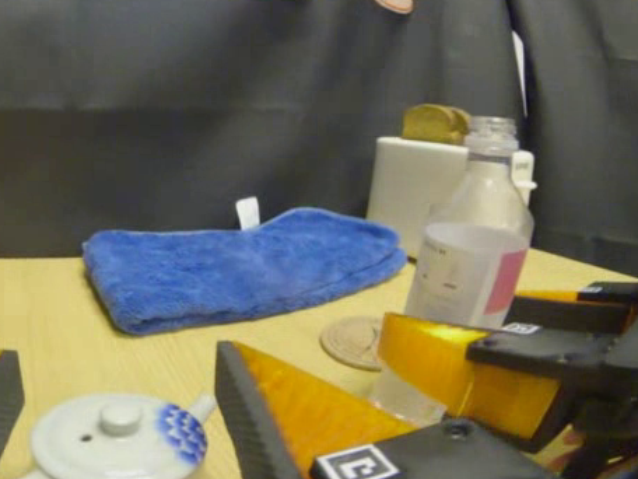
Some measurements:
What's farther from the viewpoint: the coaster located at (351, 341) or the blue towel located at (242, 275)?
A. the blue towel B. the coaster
A. the blue towel
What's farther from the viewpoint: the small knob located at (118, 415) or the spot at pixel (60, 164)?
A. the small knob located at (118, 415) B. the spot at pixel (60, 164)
B. the spot at pixel (60, 164)
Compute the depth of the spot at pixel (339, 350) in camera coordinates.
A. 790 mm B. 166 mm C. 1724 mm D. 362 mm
D. 362 mm
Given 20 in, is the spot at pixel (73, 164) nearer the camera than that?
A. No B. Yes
B. Yes
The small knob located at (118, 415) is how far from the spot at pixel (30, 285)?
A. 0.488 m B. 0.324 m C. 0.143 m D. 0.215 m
B. 0.324 m
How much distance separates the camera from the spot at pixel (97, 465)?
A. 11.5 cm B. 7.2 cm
A. 11.5 cm
